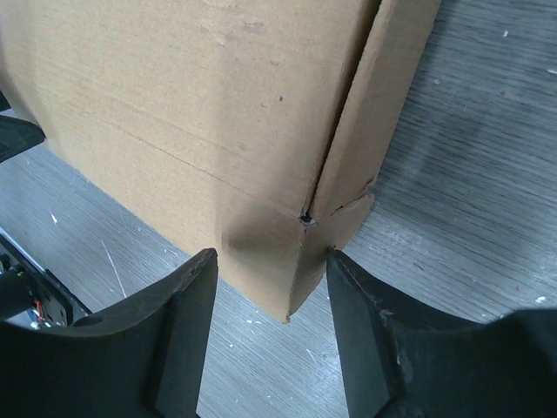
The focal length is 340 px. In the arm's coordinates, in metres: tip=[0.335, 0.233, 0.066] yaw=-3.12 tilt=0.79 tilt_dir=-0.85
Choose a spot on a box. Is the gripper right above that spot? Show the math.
Box: pixel (235, 121)
Going straight down, the gripper lands at: (268, 253)
Offset right in the image ~ -0.003 m
Offset up in the image ~ 0.056 m
Image right, in the arm's axes = (cos(yaw), sin(yaw)) = (cos(-3.12), sin(-3.12)) = (-1.000, -0.022)
Image up, in the arm's axes = (-sin(yaw), cos(yaw)) = (0.022, -1.000)
Move = offset right * image right + offset up * image up = -0.003 * (-1.000, -0.022) + 0.056 * (0.022, -1.000) = (0.004, -0.056) m
Target = tip + move = (0.335, 0.233) + (0.004, -0.056) = (0.339, 0.177) m
Length of the move = sqrt(0.004**2 + (-0.056)**2) = 0.056 m
Lined up (within 0.02 m)? 0.056 >= 0.02, so no
